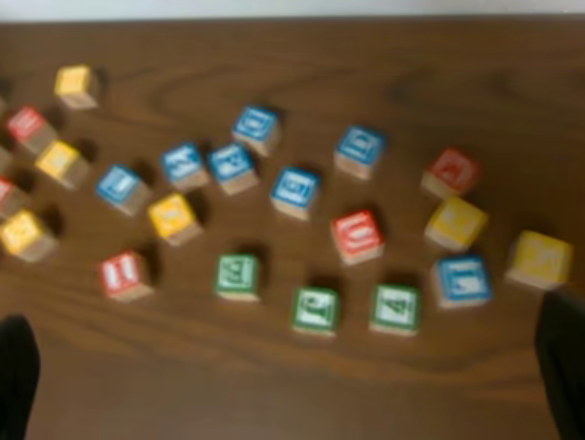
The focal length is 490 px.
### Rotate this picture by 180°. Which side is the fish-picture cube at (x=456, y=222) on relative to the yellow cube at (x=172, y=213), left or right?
left

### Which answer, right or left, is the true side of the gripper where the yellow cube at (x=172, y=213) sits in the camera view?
left

